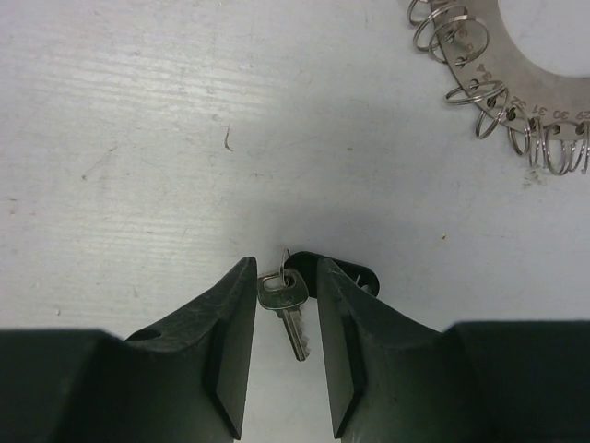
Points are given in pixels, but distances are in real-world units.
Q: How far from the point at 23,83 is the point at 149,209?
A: Approximately 0.071 m.
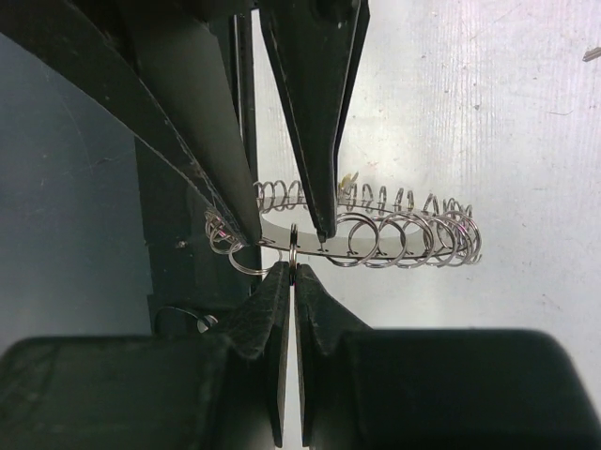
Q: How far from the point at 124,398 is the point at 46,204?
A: Approximately 0.581 m.
